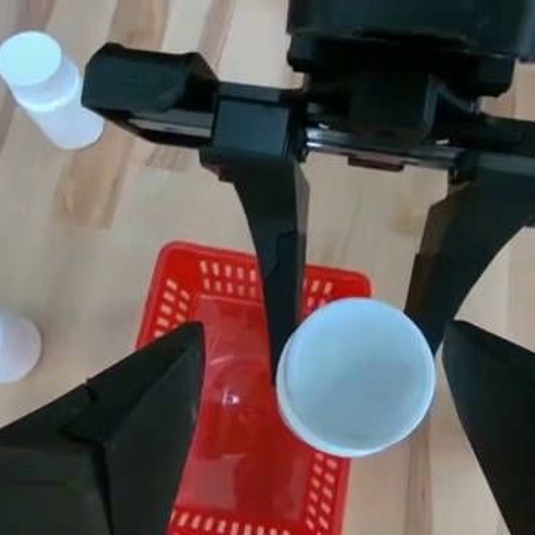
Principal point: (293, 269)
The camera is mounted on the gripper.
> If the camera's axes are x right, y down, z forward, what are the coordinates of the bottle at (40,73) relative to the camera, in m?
(-0.138, -0.106, 0.266)
